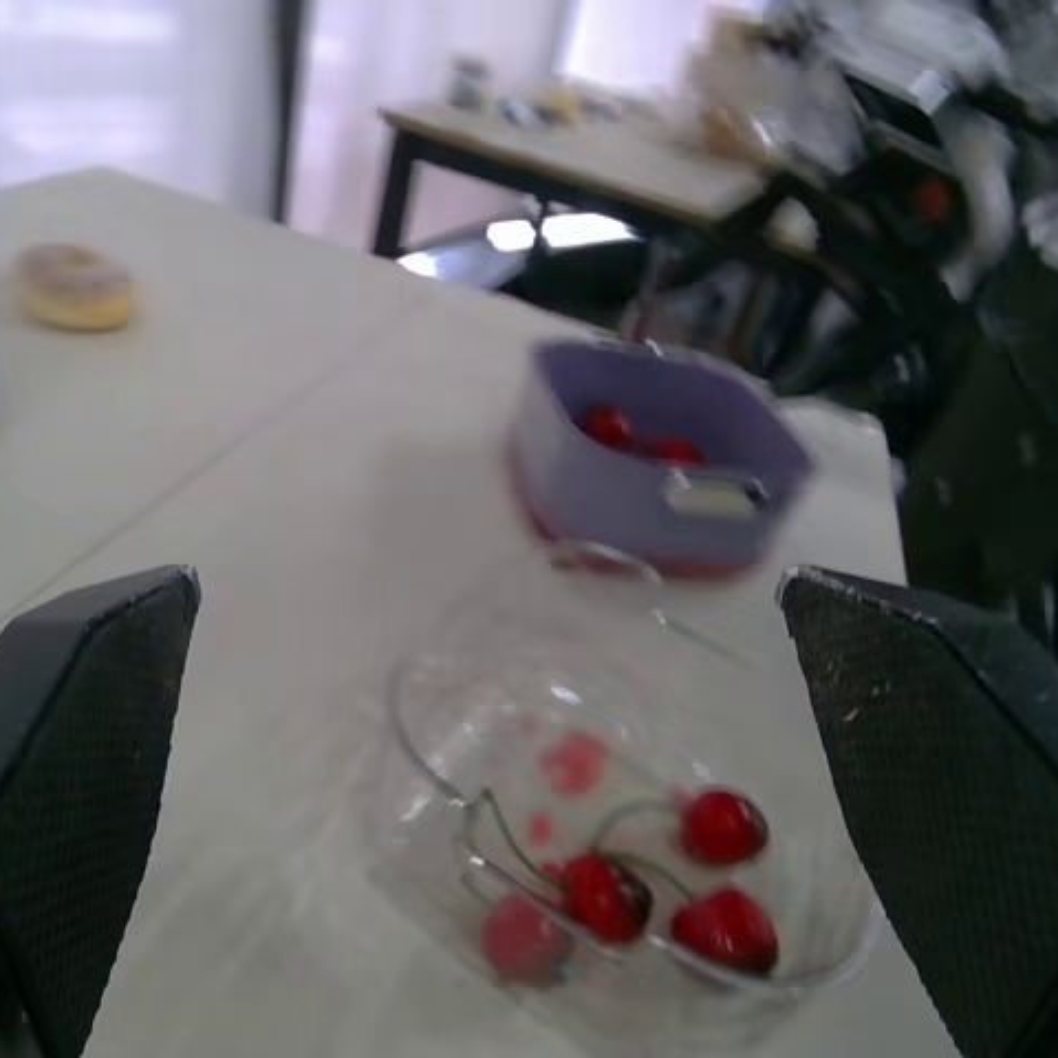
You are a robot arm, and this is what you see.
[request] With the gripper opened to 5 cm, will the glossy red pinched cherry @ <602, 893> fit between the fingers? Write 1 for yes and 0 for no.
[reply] 1
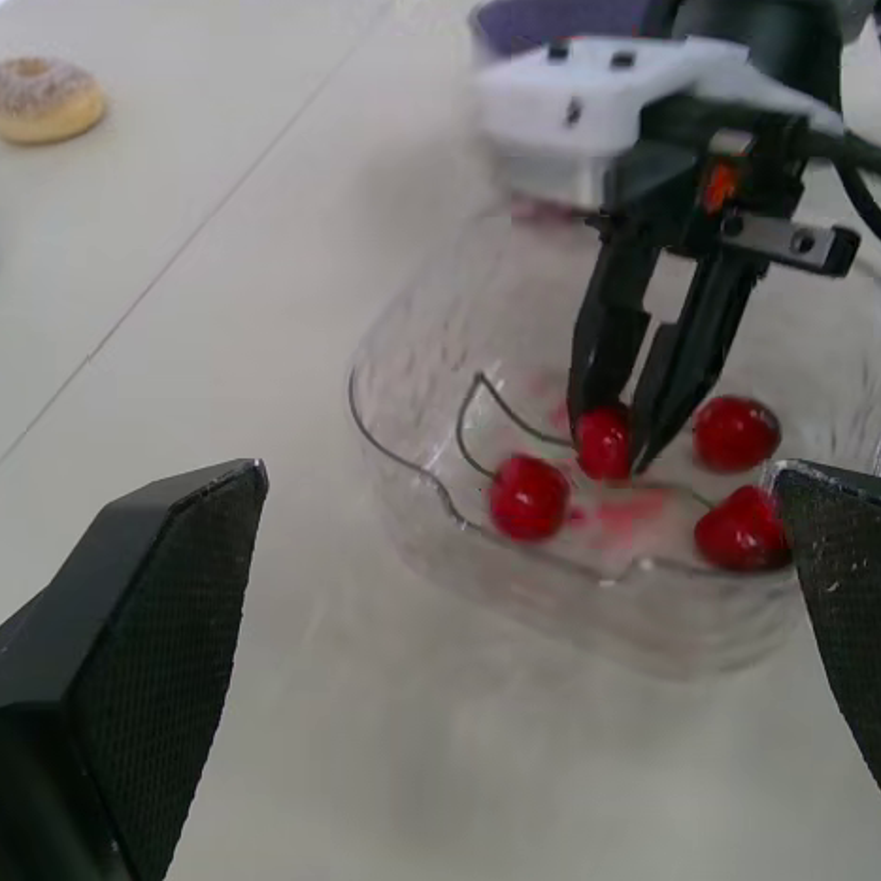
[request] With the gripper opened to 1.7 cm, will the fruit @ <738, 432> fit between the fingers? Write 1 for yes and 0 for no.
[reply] 0
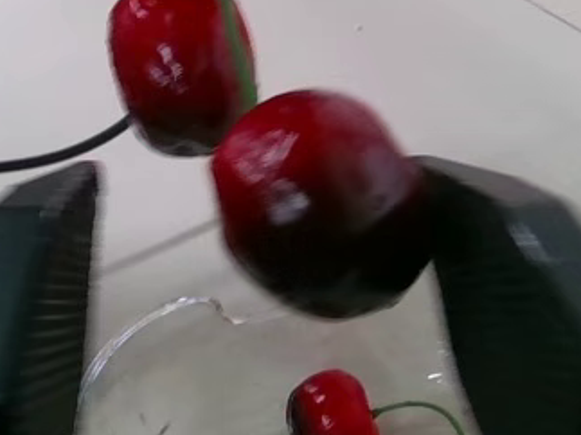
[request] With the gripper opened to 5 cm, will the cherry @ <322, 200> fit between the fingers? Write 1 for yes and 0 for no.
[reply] 1
